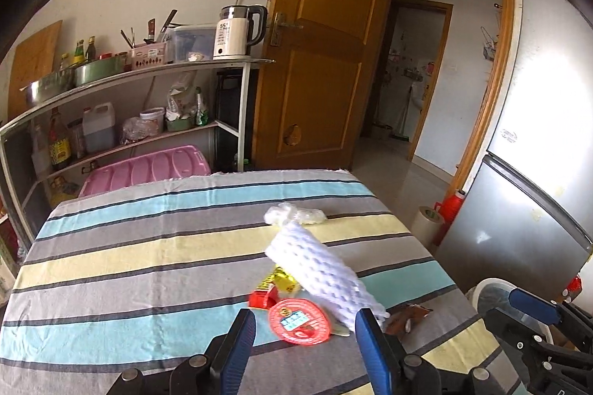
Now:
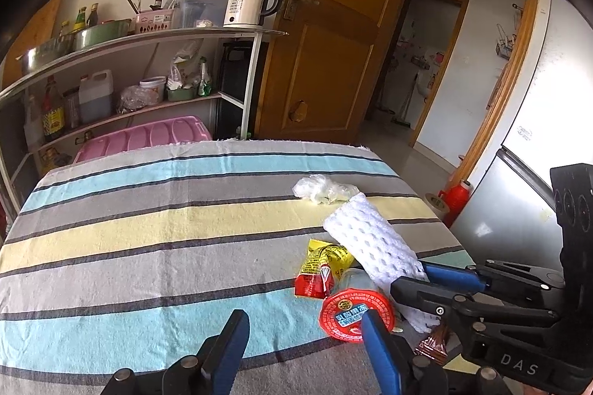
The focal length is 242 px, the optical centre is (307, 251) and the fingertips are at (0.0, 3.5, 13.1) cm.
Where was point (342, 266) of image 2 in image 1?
[292, 283]
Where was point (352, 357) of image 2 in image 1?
[300, 357]
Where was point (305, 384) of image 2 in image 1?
[258, 377]
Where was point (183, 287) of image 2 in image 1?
[169, 300]
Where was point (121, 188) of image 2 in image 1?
[123, 220]
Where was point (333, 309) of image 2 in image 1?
[277, 316]
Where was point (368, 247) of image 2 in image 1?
[302, 267]
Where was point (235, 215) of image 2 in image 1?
[214, 242]
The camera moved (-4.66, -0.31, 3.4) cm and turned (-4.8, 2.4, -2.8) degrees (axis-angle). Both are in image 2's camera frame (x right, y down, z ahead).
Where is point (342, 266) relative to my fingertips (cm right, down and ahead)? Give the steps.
Same point in image 1: (292, 283)
Lens distortion: small
Corrected for the turn = (292, 283) rotated by (4.8, -2.4, 2.8) degrees = (281, 262)
Disparity in x = 281 - 342 = -61 px
Pixels from centre = 281 - 307 = -26 px
Depth = (focal length · move right - pixels from centre · move ahead) / disparity = (242 · (-4.66) - (-26) · 3.4) / (-61) = (-1127.72 - (-88.4)) / (-61) = -1039.32 / (-61) = 17.0 cm
Right of the camera = (x - centre x) · depth / focal length = (342 - 307) · 17.0 / 242 = 2.5 cm
Down from the camera = (y - centre y) · depth / focal length = (266 - 251) · 17.0 / 242 = 1.1 cm
Offset = (right, down, depth) - fingertips = (2.5, 1.1, 17.0) - (0.0, 3.5, 13.1) = (2.5, -2.4, 3.9) cm
Is that point where the fingertips would close? no
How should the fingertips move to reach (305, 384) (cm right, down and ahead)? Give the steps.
Same point in image 1: (258, 377)
Lens distortion: too large to triangulate
Estimated depth ≈ 13.1 cm
Right of the camera ≈ -0.1 cm
Down from the camera ≈ 8.1 cm
Offset = (right, down, depth) - fingertips = (-0.1, 8.1, 13.1) - (0.0, 3.5, 13.1) = (-0.1, 4.6, 0.0) cm
Is that point where the fingertips would close? no
